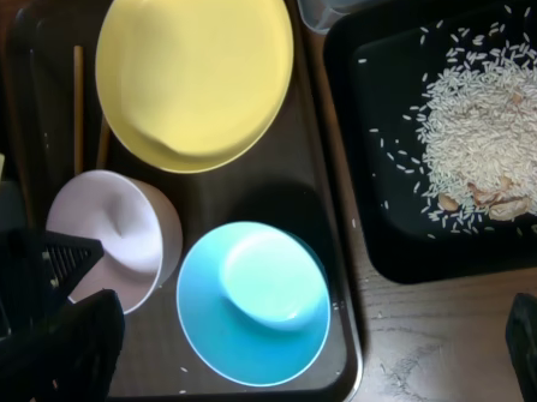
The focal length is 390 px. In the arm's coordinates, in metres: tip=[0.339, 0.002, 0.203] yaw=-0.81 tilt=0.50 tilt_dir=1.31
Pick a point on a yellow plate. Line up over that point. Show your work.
Yellow plate: pixel (194, 60)
Where the gripper would land: (387, 228)
Offset right in the picture ~ -0.165 m
Offset up in the picture ~ 0.141 m
Picture right, in the arm's axes = (cos(yaw), sin(yaw)) = (cos(-0.81), sin(-0.81)) = (0.689, -0.724)
Picture up, in the arm's axes = (-sin(yaw), cos(yaw)) = (0.724, 0.689)
Move = offset right * picture right + offset up * picture up = -0.165 * (0.689, -0.724) + 0.141 * (0.724, 0.689) = (-0.012, 0.217) m
Goal = tip + move = (0.339, 0.002) + (-0.012, 0.217) = (0.327, 0.219) m
Distance to move = sqrt((-0.012)**2 + 0.217**2) = 0.217 m
Lined up before the move (within 0.02 m)? 0.217 >= 0.02, so no
